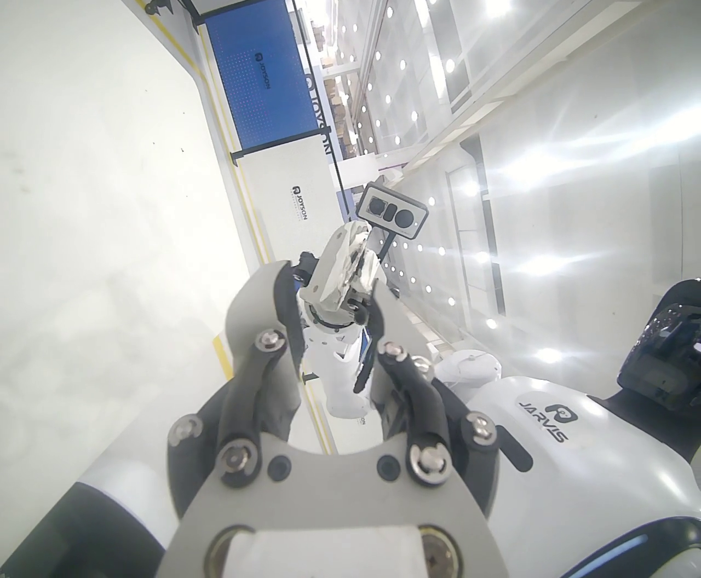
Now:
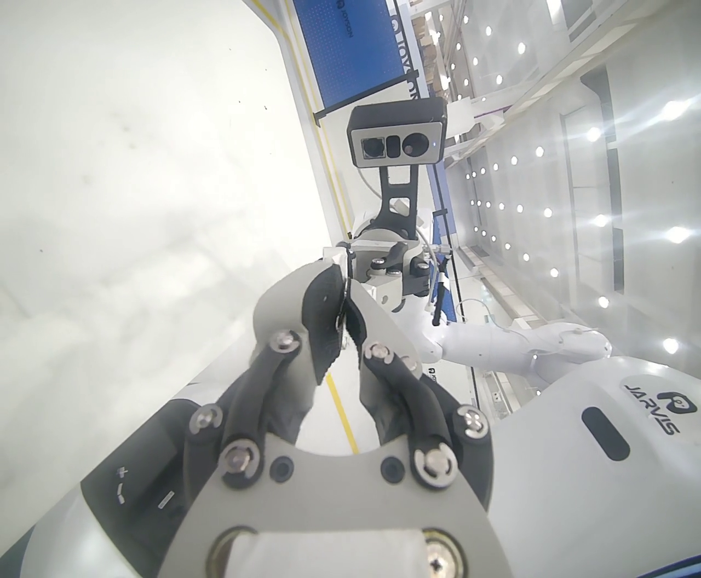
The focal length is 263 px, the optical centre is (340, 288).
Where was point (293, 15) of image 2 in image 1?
[211, 59]
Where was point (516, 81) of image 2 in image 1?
[410, 142]
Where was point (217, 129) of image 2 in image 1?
[128, 172]
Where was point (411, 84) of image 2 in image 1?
[324, 136]
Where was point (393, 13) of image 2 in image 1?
[307, 72]
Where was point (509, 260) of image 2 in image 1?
[415, 292]
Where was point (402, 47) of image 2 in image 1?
[315, 103]
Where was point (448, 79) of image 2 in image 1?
[356, 135]
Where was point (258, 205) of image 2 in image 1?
[173, 251]
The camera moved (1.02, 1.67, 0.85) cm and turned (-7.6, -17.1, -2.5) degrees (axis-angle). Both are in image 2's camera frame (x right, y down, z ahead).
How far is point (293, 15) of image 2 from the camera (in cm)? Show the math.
In image 1: (211, 59)
Lens distortion: too large to triangulate
Estimated depth ≈ 261.6 cm
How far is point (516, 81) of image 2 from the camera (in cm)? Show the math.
In image 1: (410, 142)
Lens distortion: too large to triangulate
Estimated depth ≈ 419.2 cm
